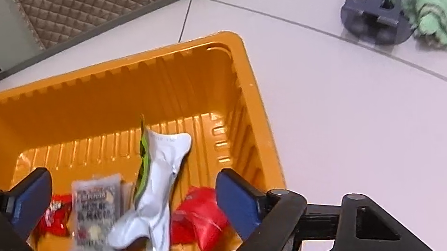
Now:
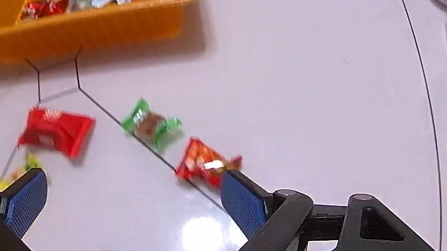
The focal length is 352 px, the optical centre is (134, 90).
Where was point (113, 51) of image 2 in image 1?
out of view
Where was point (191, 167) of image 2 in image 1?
out of view
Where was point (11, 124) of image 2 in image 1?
out of view
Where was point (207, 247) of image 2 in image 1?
out of view
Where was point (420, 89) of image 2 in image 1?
out of view
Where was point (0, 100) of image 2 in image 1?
out of view
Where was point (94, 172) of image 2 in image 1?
out of view
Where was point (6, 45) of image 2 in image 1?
out of view
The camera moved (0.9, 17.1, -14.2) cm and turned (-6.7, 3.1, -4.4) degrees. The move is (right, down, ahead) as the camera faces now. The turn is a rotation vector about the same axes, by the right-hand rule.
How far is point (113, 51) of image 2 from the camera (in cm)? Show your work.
Same point in image 1: out of view, so can't triangulate
Depth by eye ≈ 37.5 cm
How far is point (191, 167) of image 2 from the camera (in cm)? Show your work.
Same point in image 1: out of view, so can't triangulate
Depth by eye ≈ 25.3 cm
